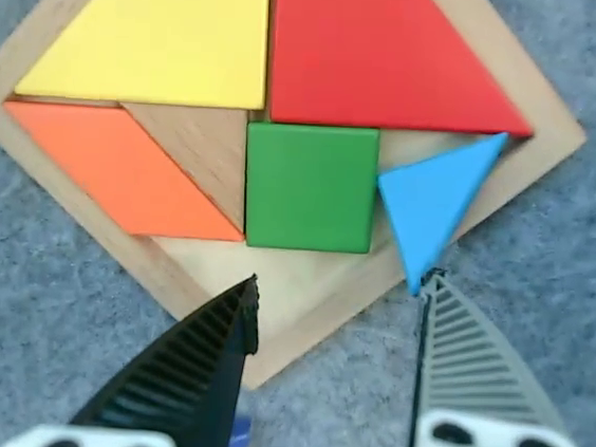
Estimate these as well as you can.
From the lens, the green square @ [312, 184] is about 0.130 metres away.
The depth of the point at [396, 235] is 0.128 metres.
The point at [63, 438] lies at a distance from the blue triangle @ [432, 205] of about 0.096 metres.
